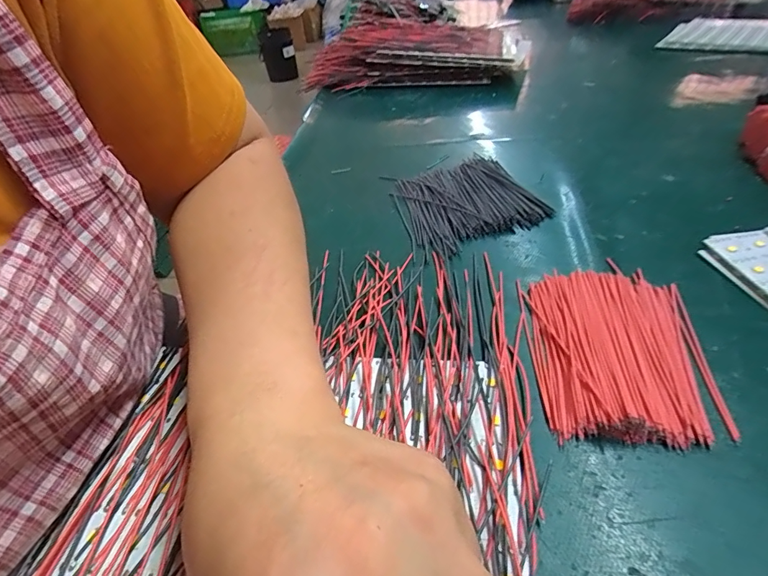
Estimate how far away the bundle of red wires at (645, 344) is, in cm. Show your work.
Opposite edges: (529, 286), (738, 439)
Physical size ≈ 14.8 cm
Size in pixels = √((738 - 529)² + (439 - 286)²) = 259 px
Focal length ≈ 440 px
Distance from the camera = focal length · physical size / size in pixels = 440 · 14.8 / 259 = 25.1 cm
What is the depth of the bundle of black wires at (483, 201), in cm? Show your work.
Opposite edges: (412, 243), (536, 196)
Physical size ≈ 12.2 cm
Size in pixels = √((536 - 412)² + (243 - 196)²) = 133 px
Distance from the camera = focal length · physical size / size in pixels = 440 · 12.2 / 133 = 40.4 cm
